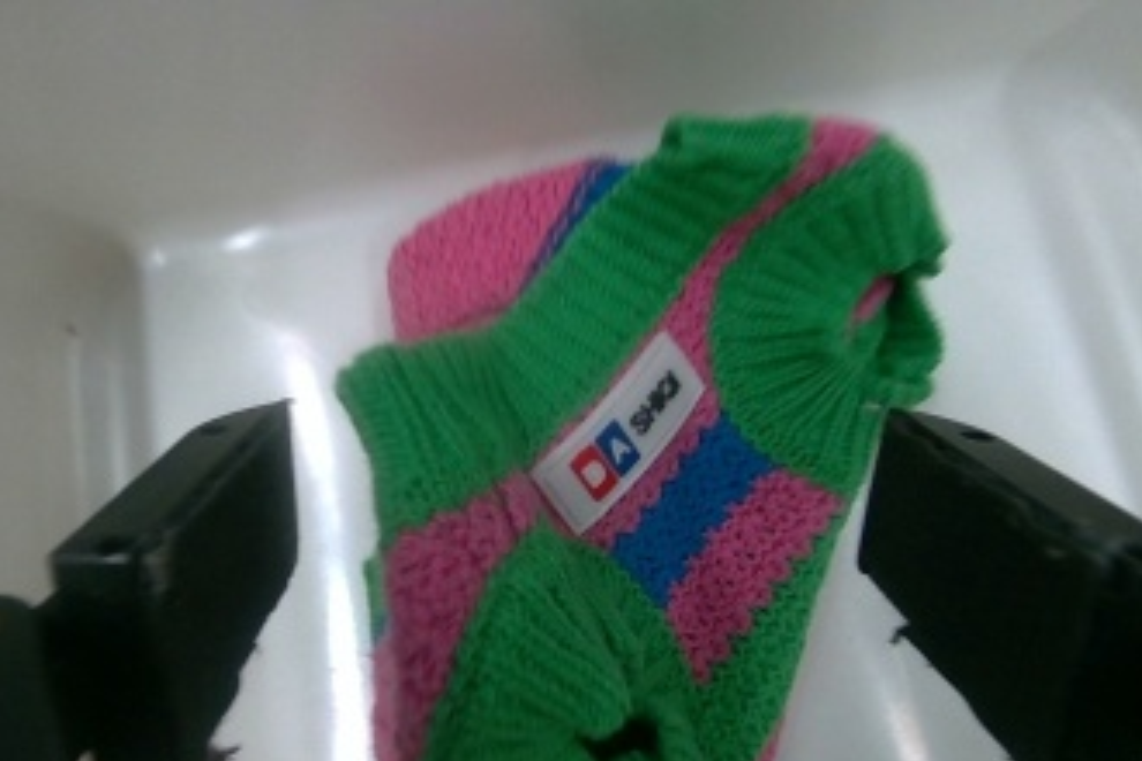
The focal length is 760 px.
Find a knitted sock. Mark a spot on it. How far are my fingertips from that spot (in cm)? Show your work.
Where the fingertips would meet: pixel (563, 458), depth ≈ 11.2 cm
Knitted sock: pixel (475, 250), depth ≈ 14.7 cm
Ahead = object depth - fingertip depth = 14.7 - 11.2 = 3.5 cm
Right of the fingertips ≈ -1.4 cm
Down from the fingertips ≈ -3.8 cm
Straight-line distance = √(ahead² + right² + down²) = √(3.5² + (-1.4)² + (-3.8)²) = 5.4 cm
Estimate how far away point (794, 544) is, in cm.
13.6
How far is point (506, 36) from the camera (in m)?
0.14
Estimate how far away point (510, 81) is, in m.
0.16
